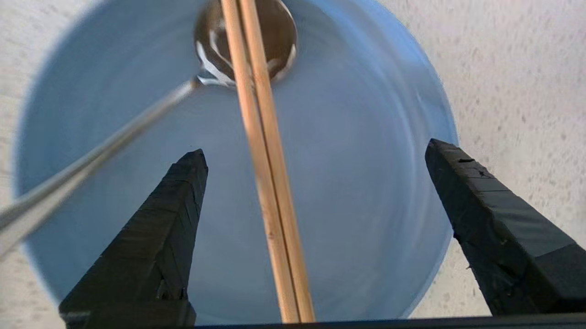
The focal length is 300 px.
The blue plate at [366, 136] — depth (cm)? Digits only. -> 18.5
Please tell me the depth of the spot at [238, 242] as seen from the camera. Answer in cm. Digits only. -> 17.2
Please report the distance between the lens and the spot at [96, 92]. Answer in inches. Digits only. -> 6.3
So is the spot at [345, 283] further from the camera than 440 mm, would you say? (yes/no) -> no
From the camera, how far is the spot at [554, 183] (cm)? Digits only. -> 21.3
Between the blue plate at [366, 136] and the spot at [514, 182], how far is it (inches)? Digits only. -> 4.5
